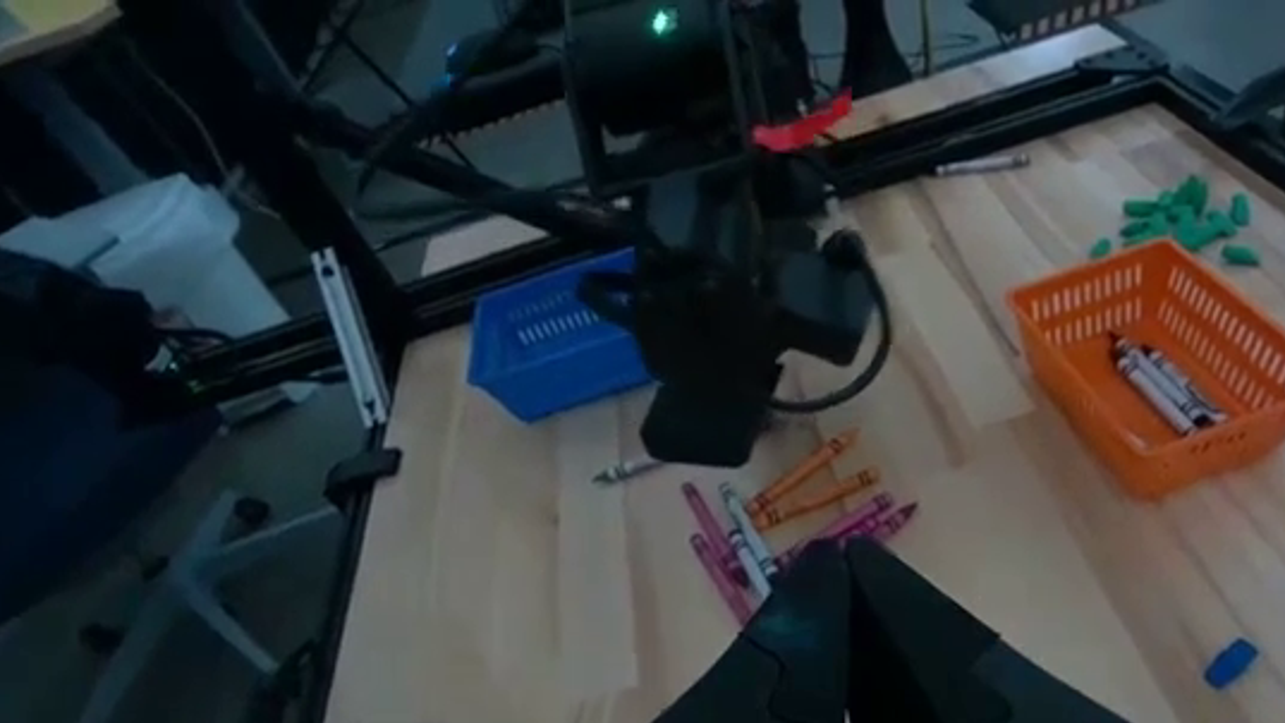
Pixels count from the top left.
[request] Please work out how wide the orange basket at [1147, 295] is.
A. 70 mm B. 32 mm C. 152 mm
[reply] C. 152 mm
